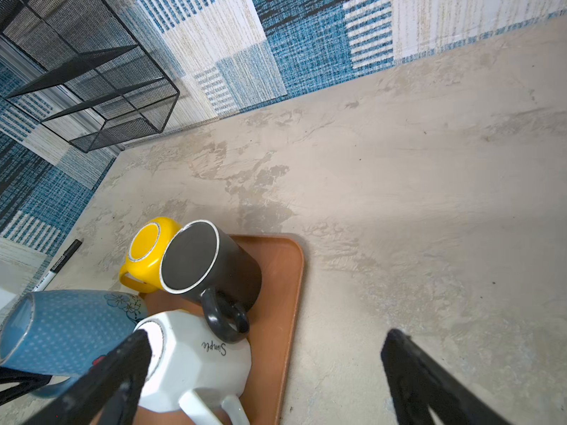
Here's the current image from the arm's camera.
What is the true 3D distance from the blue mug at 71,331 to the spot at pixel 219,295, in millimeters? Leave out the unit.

146

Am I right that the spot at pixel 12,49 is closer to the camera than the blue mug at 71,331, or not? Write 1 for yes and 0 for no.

0

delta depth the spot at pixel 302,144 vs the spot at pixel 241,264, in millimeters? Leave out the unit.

143

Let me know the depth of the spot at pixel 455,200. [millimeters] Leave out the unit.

274

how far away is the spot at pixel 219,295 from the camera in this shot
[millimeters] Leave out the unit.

243

